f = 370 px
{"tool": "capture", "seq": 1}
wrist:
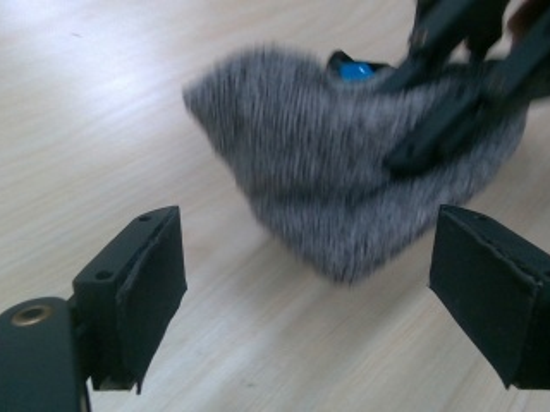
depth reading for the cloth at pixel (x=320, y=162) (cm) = 14.4
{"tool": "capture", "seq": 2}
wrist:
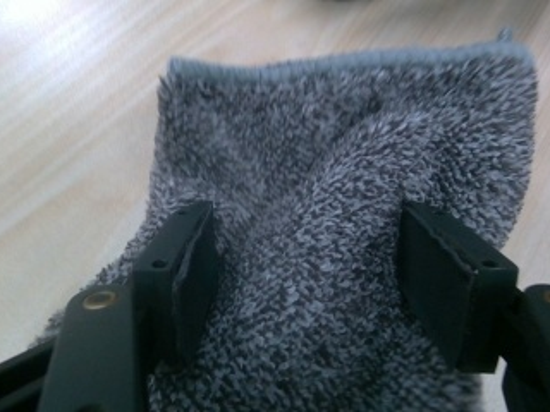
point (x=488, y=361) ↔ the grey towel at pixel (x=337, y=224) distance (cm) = 4.2
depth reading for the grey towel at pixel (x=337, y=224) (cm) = 9.3
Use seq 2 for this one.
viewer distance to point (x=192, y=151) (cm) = 10.7
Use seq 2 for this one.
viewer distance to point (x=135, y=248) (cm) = 9.9
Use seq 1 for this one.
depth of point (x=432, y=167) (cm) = 15.0
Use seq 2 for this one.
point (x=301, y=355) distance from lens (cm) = 8.5
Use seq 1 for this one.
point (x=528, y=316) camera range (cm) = 6.1
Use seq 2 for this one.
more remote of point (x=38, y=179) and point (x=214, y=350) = point (x=38, y=179)
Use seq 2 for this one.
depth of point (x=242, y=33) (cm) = 15.8
